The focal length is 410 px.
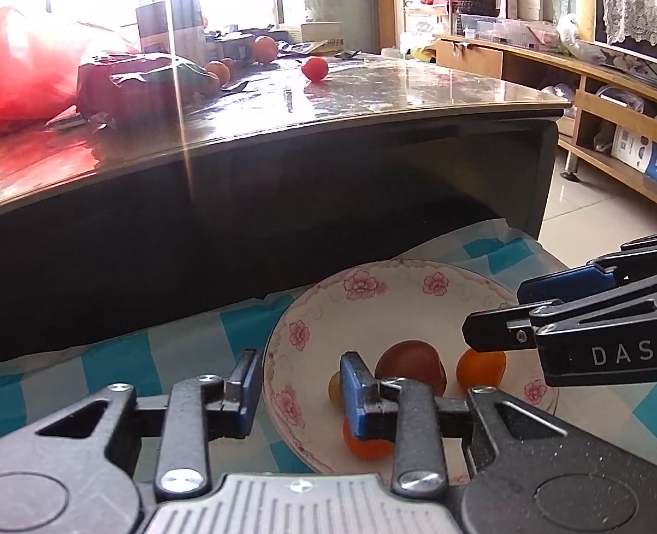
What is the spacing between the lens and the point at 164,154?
0.21m

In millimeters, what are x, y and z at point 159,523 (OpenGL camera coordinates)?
(-24, -37, -46)

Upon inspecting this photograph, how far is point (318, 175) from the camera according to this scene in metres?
0.27

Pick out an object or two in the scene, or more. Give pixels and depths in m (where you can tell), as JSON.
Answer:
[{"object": "floral plate", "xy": [323, 301], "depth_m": 0.281}, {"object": "small yellow fruit", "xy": [334, 387]}]

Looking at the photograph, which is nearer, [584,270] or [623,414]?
[584,270]

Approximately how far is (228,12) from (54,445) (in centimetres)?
265.1

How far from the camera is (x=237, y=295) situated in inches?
11.75

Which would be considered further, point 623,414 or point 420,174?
point 420,174

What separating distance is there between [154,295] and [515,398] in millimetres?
246

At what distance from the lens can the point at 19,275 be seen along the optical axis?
0.21 meters

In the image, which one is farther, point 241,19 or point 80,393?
point 241,19

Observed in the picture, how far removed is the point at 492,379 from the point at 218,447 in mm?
167

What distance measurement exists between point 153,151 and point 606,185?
1.38 meters

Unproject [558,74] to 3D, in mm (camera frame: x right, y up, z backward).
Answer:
(853, 691, -1186)

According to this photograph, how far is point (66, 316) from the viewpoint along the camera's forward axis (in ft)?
0.81

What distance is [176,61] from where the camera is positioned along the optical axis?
27.4 centimetres

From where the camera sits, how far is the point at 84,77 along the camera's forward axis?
231mm

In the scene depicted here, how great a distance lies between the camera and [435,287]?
0.956ft
